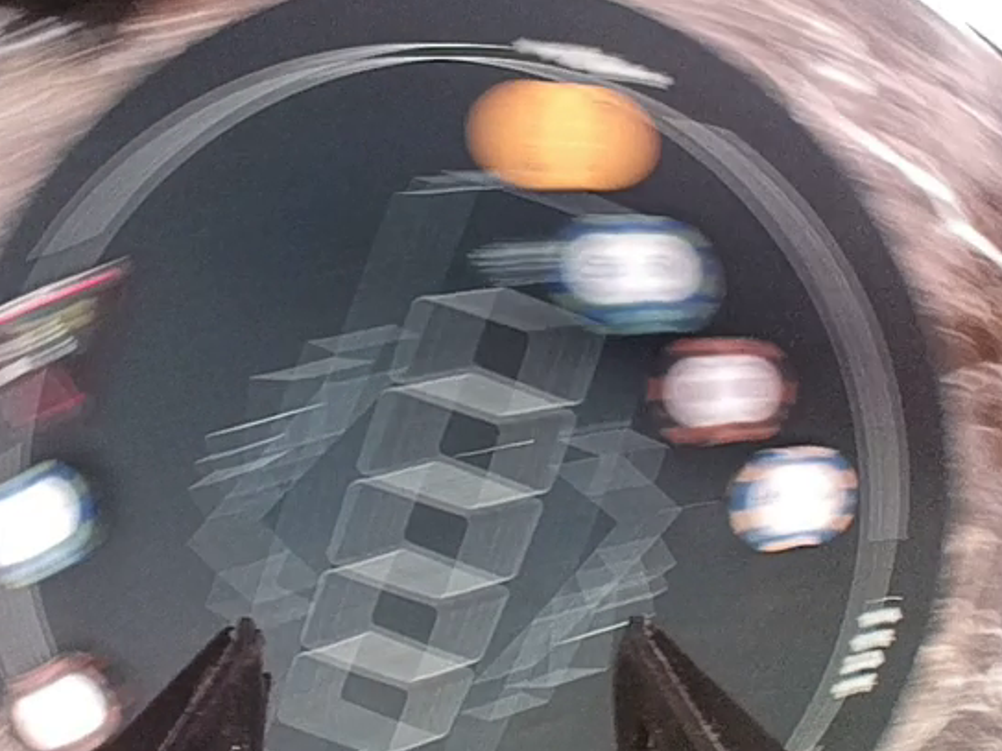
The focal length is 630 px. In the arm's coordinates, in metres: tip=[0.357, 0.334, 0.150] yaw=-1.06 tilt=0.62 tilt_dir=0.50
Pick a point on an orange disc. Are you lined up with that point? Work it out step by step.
Orange disc: at (543, 135)
Where the gripper would land if lowered straight down: (441, 543)
Offset right in the image ≈ 0.043 m
Offset up in the image ≈ 0.160 m
Image right, in the arm's axes = (cos(yaw), sin(yaw)) = (cos(-1.06), sin(-1.06)) = (0.489, -0.872)
Image up, in the arm's axes = (-sin(yaw), cos(yaw)) = (0.872, 0.489)
Move = offset right × image right + offset up × image up = 0.043 × (0.489, -0.872) + 0.160 × (0.872, 0.489) = (0.161, 0.041) m
New position = tip + move = (0.357, 0.334) + (0.161, 0.041) = (0.518, 0.375) m
Length of the move = √(0.161² + 0.041²) = 0.166 m
Lined up (within 0.02 m)? 0.166 ≥ 0.02, so no
